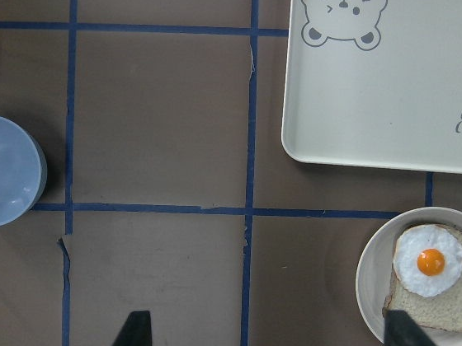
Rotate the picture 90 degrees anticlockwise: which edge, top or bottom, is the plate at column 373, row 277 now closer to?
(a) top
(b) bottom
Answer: (a)
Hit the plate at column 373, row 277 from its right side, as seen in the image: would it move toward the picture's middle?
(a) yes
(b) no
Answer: (a)
